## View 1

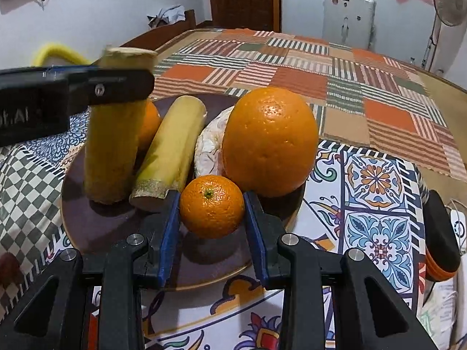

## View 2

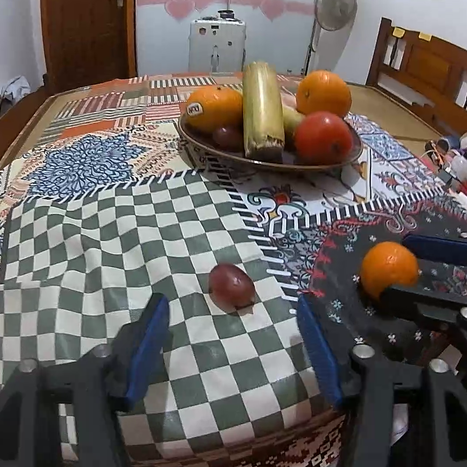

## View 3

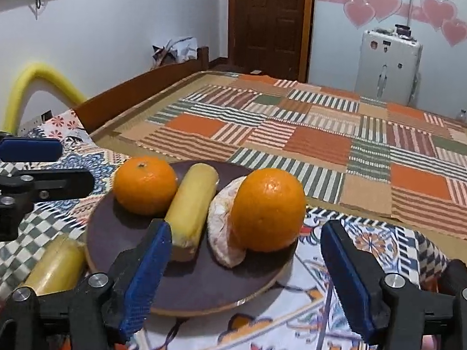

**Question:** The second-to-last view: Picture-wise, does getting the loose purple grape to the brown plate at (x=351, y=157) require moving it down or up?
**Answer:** up

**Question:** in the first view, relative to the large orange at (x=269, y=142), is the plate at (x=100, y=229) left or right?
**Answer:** left

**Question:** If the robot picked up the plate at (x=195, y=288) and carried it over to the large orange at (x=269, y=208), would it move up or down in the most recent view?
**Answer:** up

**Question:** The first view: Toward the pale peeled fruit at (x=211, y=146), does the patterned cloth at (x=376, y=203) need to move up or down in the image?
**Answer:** up

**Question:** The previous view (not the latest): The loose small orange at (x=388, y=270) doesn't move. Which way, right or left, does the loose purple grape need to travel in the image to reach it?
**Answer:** right

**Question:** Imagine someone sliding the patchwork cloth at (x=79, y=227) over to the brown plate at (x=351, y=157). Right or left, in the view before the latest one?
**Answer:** right

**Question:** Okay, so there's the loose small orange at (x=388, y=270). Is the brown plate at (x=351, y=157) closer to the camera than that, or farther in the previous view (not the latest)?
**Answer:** farther

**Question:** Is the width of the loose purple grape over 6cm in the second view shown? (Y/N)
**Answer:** N

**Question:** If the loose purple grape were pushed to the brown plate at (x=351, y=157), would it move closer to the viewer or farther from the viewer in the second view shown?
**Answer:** farther

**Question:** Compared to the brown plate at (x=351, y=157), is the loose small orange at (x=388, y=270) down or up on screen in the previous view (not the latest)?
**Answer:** down

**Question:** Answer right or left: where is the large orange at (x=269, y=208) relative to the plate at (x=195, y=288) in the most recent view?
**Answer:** right

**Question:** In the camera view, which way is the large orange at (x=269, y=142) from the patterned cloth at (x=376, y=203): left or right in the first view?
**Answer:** left

